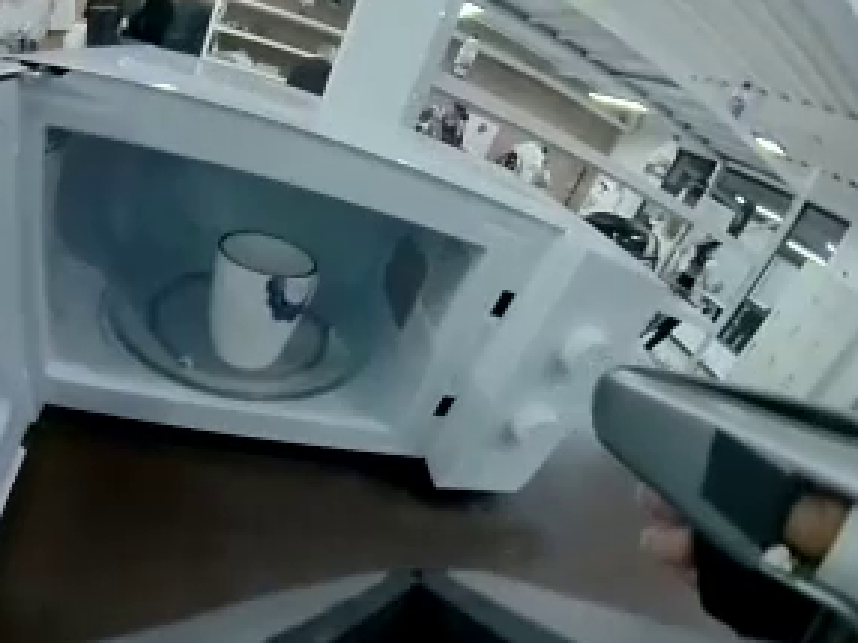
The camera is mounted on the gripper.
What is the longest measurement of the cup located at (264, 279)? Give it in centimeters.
It's 10.3 centimeters long.
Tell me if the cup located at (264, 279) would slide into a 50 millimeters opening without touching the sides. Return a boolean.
False
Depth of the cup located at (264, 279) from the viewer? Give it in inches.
Roughly 11.5 inches.
